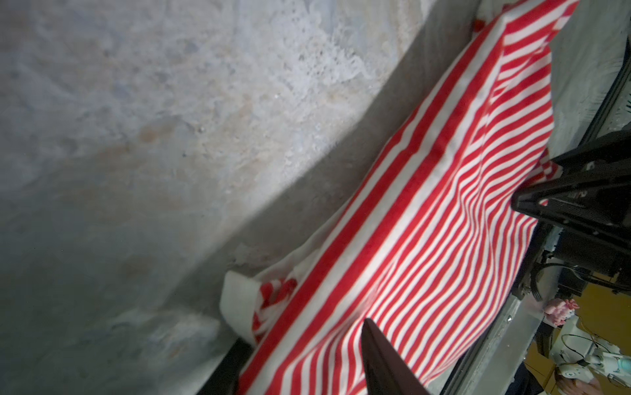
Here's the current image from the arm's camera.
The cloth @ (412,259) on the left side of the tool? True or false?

false

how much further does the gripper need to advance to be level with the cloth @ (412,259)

about 3.2 centimetres

